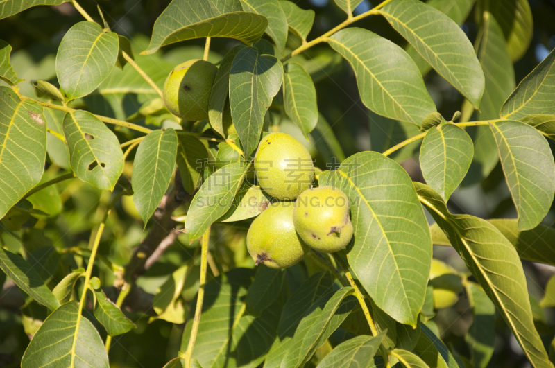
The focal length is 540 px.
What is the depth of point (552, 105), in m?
0.404
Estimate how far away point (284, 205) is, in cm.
37.9
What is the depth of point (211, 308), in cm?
50.4
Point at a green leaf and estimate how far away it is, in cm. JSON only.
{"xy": [384, 233], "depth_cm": 34.0}
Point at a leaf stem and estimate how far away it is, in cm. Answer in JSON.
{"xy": [98, 116], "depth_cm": 39.3}
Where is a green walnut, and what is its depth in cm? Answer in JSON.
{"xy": [283, 166], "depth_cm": 35.3}
